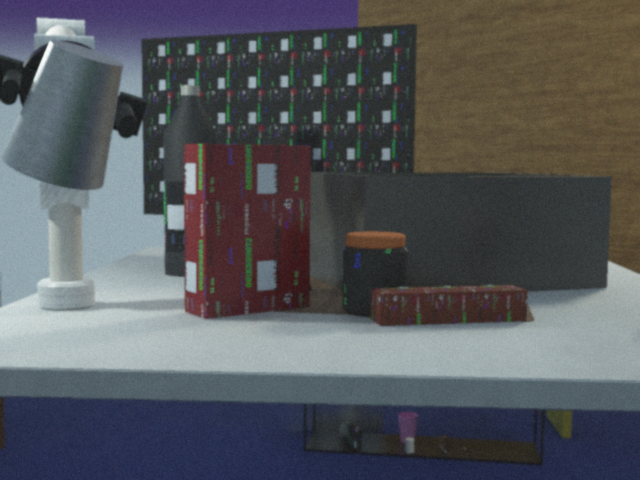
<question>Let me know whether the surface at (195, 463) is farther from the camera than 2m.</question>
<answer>yep</answer>
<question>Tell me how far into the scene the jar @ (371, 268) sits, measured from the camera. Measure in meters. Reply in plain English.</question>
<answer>1.02m or so.</answer>
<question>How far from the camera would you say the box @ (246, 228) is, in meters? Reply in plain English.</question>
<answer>Roughly 1.04m.</answer>
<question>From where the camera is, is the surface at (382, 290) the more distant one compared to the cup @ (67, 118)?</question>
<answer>yep</answer>
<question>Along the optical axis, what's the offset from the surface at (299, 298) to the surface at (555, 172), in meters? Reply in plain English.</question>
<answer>The surface at (555, 172) sits 4.35m further back.</answer>
